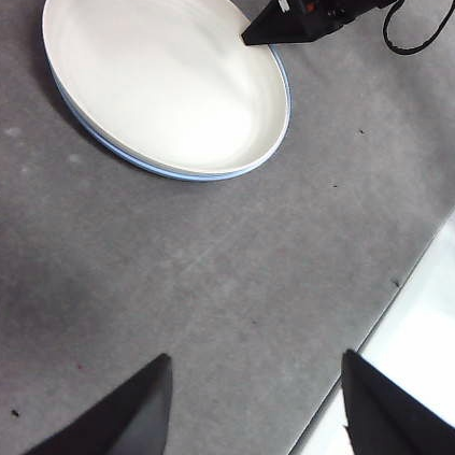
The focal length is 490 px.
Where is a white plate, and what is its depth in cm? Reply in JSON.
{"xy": [164, 82], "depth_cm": 41.0}
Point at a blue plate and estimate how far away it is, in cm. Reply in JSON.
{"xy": [104, 141], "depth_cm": 35.6}
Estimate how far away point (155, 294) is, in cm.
34.8
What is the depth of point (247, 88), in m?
0.45
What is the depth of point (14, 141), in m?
0.34
